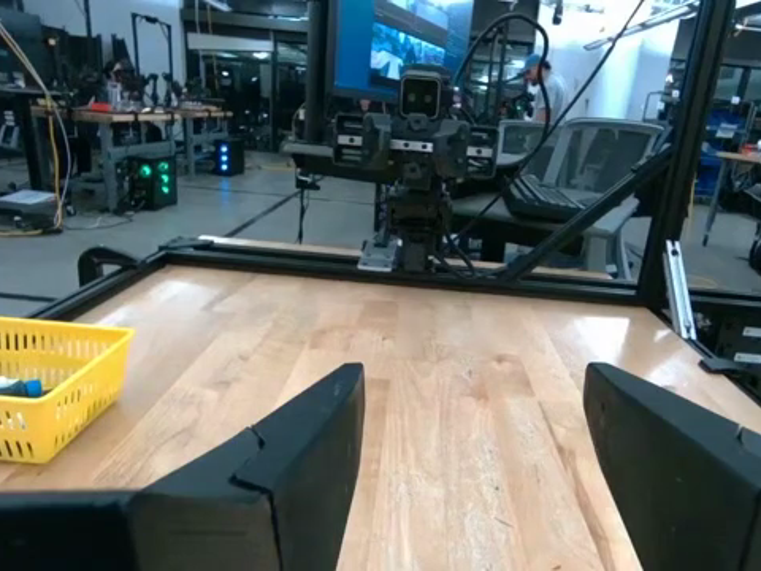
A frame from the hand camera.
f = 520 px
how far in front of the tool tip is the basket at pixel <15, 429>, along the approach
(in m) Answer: 0.174 metres
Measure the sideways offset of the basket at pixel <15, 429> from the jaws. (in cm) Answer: Left by 27.0 centimetres
